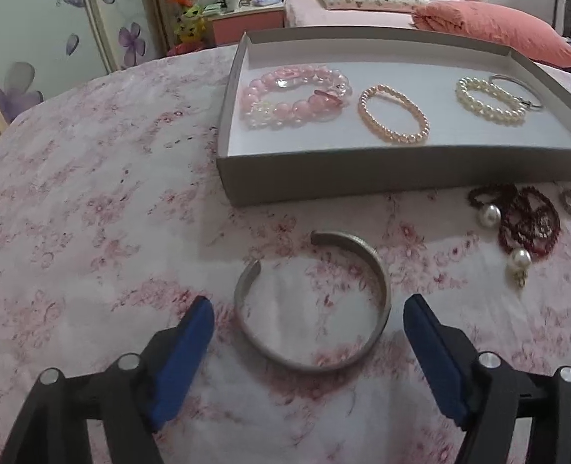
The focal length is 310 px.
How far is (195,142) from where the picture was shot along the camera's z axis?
0.671 feet

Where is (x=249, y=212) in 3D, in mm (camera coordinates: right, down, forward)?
(-19, -10, 162)

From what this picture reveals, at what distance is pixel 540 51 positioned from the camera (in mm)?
757

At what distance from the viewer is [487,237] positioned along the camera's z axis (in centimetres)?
13.8

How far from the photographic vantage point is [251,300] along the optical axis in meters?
0.13

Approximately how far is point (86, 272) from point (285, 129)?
157 millimetres

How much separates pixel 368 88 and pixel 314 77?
0.05 m

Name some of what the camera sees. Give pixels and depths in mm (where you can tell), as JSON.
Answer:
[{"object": "silver open cuff bangle", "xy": [305, 362]}, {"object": "peach pearl bracelet", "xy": [392, 120]}, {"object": "white pearl bracelet", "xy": [489, 100]}, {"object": "thin silver bangle", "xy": [516, 90]}, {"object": "grey tray", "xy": [410, 177], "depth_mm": 149}]

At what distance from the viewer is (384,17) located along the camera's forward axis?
1241 millimetres

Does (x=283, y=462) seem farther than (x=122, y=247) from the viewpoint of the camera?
No

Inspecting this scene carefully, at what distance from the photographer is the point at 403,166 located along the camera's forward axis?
143 mm

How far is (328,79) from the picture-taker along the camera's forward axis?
22.8cm

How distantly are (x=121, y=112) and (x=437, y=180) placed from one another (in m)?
0.28

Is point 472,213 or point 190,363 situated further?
point 472,213

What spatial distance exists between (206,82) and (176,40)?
1.96 meters

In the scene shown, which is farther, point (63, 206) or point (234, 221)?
point (63, 206)

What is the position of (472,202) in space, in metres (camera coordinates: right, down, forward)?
(0.107, -0.016, 0.151)

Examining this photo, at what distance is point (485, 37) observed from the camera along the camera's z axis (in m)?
0.79
